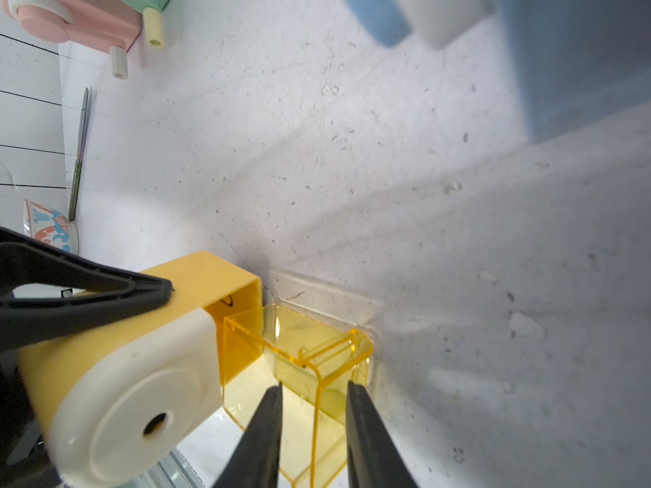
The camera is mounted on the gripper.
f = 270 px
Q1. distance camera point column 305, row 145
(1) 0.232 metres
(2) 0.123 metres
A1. 2

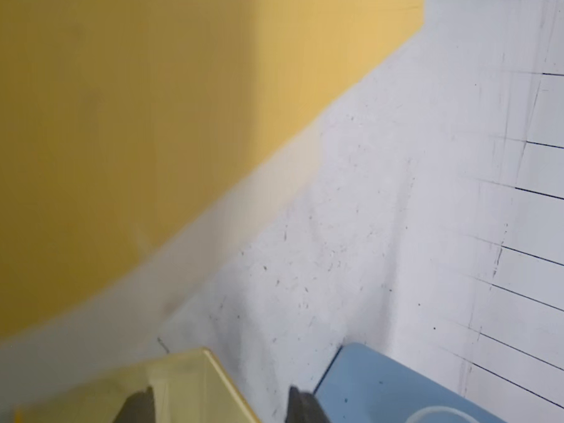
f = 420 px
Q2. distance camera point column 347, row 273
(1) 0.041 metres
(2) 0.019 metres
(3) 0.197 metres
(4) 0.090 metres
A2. 3

